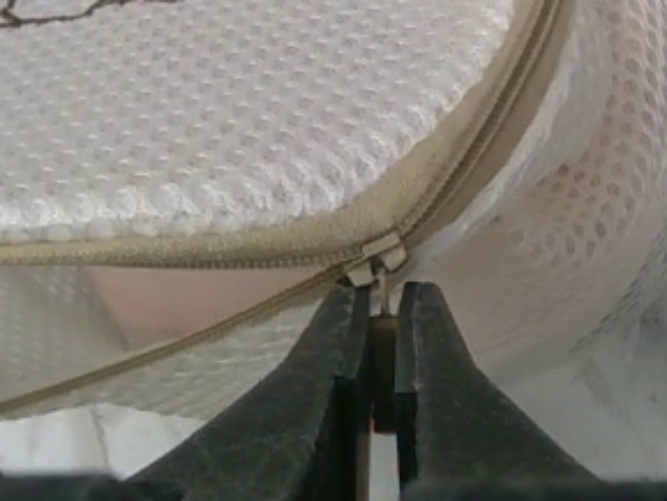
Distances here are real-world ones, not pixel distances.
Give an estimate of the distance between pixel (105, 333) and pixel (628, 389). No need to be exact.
145 millimetres

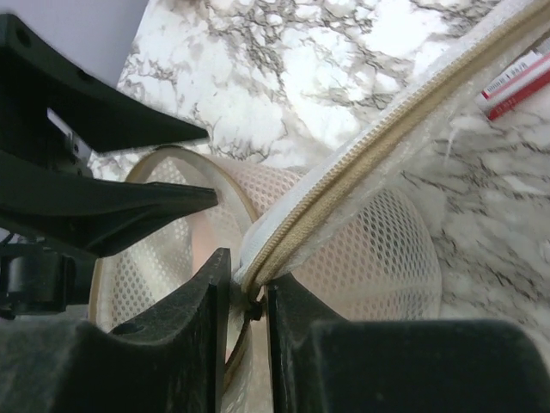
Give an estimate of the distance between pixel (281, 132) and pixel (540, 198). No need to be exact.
201 millimetres

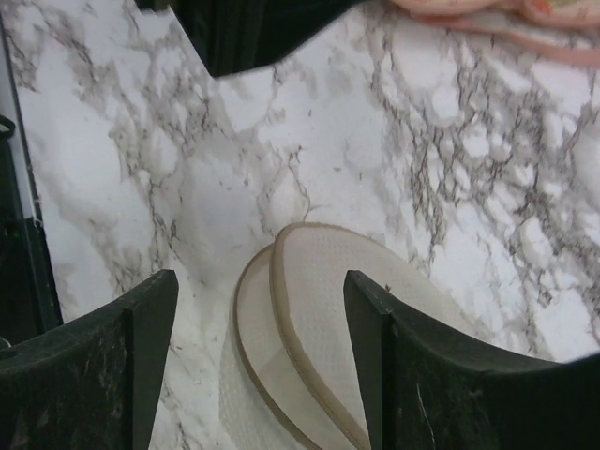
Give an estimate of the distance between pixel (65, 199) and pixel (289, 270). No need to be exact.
230 millimetres

